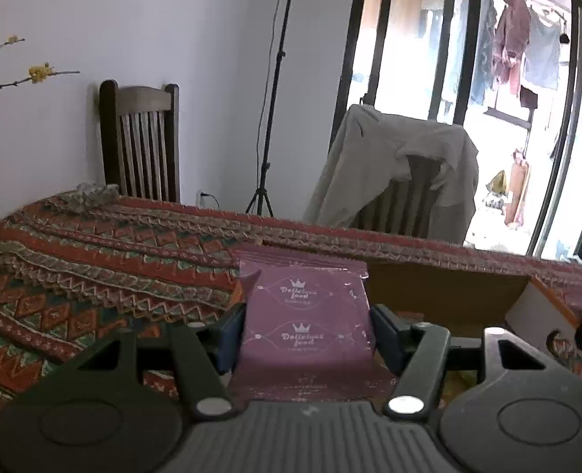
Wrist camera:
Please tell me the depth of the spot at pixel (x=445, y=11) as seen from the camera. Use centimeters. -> 152.3 cm
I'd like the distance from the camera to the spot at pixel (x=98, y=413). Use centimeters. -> 5.2 cm
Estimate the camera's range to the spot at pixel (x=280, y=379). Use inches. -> 4.5 in
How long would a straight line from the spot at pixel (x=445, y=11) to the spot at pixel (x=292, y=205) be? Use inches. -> 61.8 in
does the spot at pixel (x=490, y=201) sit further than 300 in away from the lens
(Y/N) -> N
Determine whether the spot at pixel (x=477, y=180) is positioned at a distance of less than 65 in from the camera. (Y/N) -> Y
